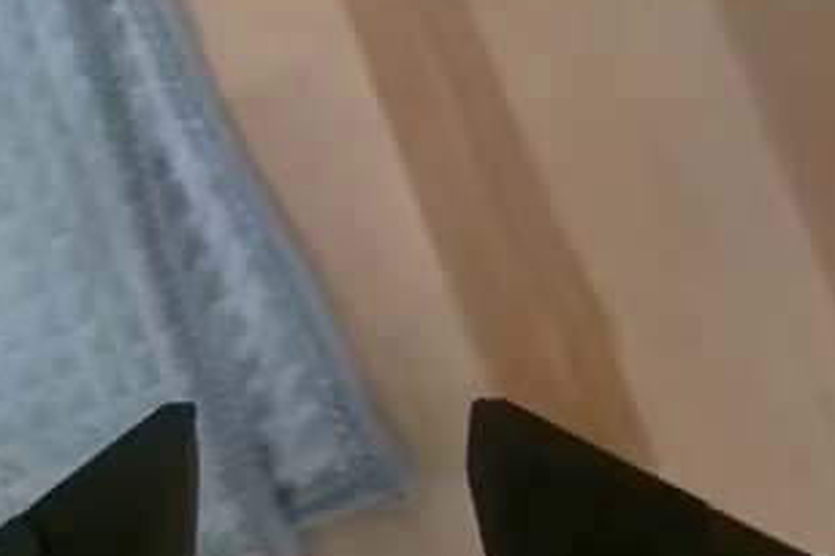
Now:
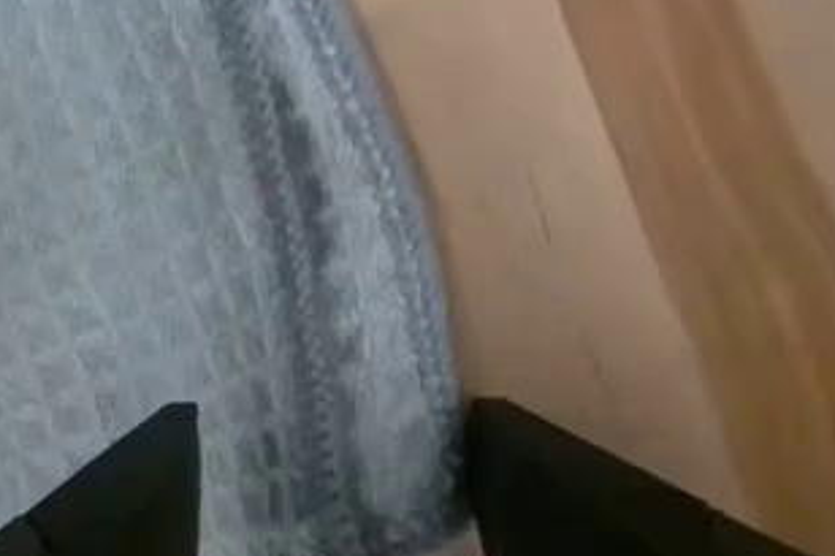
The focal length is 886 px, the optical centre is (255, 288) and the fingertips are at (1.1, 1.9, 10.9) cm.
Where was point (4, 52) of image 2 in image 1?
out of view
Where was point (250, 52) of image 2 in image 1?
[133, 129]
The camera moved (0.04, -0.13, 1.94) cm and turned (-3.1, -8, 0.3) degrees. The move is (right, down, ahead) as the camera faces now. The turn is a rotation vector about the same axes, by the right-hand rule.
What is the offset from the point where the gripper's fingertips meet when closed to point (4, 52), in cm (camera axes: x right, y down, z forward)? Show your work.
In image 1: out of view, so can't triangulate
Estimated depth: about 12.9 cm
Right of the camera = (x - centre x) * depth / focal length = (4 - 255) * 12.9 / 886 = -3.7 cm
Down from the camera = (y - centre y) * depth / focal length = (52 - 288) * 12.9 / 886 = -3.4 cm
From the fingertips = (right, down, depth) - fingertips = (-3.7, -3.4, 12.9) - (1.1, 1.9, 10.9) = (-4.8, -5.3, 2.0) cm
Would the fingertips close on that exact spot? no
